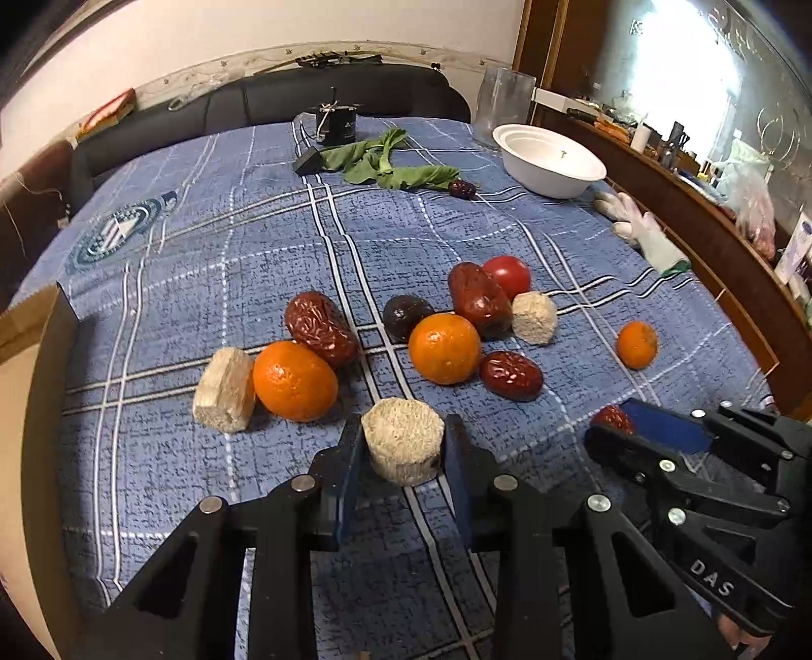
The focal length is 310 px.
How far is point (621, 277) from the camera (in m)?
0.234
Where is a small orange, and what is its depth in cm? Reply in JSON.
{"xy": [297, 386], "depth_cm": 10.9}
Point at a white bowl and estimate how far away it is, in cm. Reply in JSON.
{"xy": [551, 177], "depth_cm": 27.7}
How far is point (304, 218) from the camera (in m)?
0.225
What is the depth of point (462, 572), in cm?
9.3
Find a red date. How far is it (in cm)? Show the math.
Position in the image: (508, 374)
Edges: (503, 396), (519, 354)
Span in the image = sqrt((519 - 503)^2 + (396 - 354)^2) = 45 px
Actual span: about 2.1 cm
Distance from the camera = focal length * actual span / span in the image = 310 * 2.1 / 45 = 14.5 cm
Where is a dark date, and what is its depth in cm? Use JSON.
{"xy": [314, 322], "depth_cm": 13.6}
